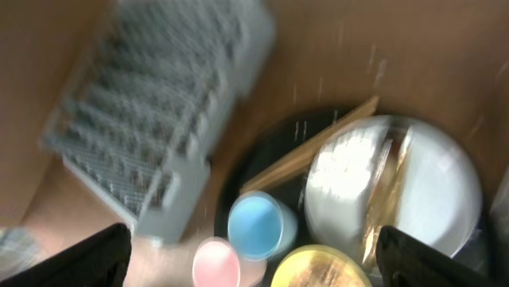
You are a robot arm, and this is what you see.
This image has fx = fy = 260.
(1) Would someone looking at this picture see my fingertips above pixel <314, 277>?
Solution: yes
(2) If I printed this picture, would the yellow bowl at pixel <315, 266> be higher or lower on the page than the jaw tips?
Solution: lower
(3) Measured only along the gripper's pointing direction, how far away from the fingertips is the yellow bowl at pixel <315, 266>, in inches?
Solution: about 6.3 in
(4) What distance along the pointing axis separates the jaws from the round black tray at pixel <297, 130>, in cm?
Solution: about 32.1 cm
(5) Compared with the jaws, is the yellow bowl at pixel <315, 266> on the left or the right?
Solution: right
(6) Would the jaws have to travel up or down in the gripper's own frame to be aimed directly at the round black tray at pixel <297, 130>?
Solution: down
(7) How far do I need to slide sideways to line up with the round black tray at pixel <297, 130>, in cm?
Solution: 7.2 cm to the right
